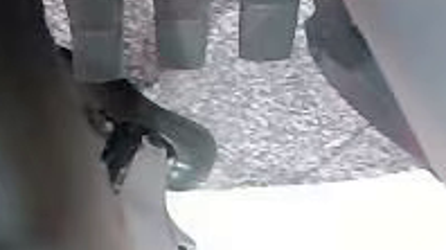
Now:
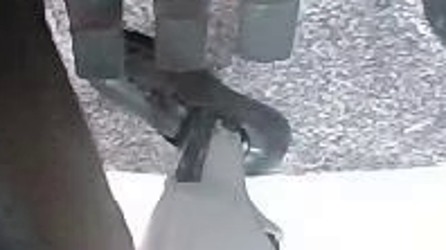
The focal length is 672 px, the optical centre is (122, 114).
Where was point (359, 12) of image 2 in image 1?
hidden
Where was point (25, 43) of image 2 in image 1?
on the gripper
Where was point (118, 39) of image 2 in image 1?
on the gripper
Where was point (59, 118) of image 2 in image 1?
on the gripper
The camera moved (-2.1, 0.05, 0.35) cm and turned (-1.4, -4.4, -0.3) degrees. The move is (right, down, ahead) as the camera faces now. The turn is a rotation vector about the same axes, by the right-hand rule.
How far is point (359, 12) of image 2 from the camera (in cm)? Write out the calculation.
Same point in image 1: hidden, so can't triangulate
Estimated depth ~ 60.6 cm
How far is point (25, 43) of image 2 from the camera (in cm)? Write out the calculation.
Same point in image 1: it moves with the camera, so can't triangulate
Estimated depth ~ 7.0 cm
